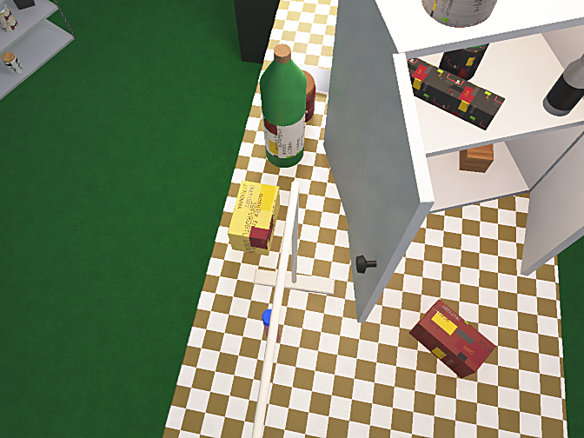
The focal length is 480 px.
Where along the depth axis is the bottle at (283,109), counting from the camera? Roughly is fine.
89 cm
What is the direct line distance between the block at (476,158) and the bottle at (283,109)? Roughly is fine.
42 cm
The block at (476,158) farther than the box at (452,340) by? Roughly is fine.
17 cm
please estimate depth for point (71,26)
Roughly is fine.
247 cm
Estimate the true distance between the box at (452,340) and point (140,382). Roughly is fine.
125 cm
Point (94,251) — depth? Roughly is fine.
192 cm
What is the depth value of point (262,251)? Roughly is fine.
97 cm
